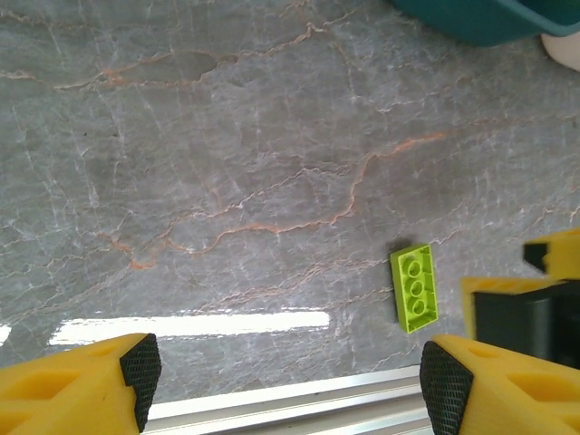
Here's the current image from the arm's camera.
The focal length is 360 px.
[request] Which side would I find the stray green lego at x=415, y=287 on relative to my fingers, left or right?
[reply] right
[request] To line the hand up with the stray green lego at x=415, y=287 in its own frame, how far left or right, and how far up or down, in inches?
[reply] right 3.9; down 3.9
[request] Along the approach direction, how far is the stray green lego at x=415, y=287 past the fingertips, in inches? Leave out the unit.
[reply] 6.3
